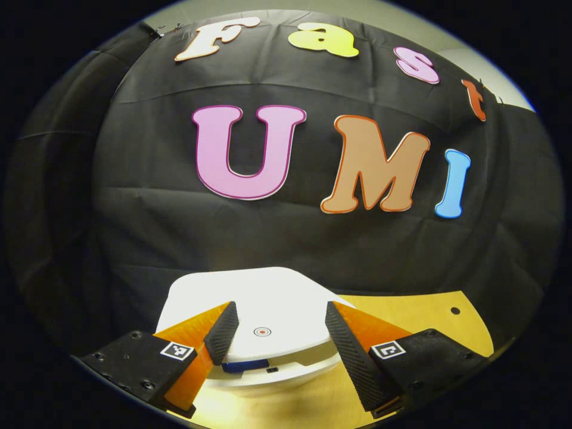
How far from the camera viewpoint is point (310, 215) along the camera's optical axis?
51.7cm

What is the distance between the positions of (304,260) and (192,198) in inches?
15.99

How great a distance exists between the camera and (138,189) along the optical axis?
1.542 ft

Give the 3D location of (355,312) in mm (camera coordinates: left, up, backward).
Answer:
(-52, -82, -115)

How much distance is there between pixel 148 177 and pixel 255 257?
0.457 metres

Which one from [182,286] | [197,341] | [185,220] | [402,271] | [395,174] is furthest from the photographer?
[402,271]

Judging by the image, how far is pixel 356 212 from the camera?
510 mm

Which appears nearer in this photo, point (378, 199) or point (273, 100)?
point (273, 100)

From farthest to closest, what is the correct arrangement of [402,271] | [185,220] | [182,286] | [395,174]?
[402,271] → [185,220] → [395,174] → [182,286]

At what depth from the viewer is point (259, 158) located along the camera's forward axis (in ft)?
1.518

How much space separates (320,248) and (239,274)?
346 mm

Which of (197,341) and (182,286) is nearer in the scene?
(197,341)

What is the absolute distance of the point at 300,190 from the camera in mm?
491

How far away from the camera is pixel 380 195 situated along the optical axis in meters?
0.488

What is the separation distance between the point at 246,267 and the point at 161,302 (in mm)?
513

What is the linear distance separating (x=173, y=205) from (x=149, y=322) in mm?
793

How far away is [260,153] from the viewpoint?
1.501ft

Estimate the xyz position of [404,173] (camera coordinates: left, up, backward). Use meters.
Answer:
(-0.341, 0.136, -0.454)

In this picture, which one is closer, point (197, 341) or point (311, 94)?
point (197, 341)

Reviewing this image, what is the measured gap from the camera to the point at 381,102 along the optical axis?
386 millimetres

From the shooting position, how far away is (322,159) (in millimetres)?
452

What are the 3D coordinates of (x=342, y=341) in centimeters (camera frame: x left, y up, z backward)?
(-3.6, -9.0, -8.9)

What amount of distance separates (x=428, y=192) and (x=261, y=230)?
54.4cm
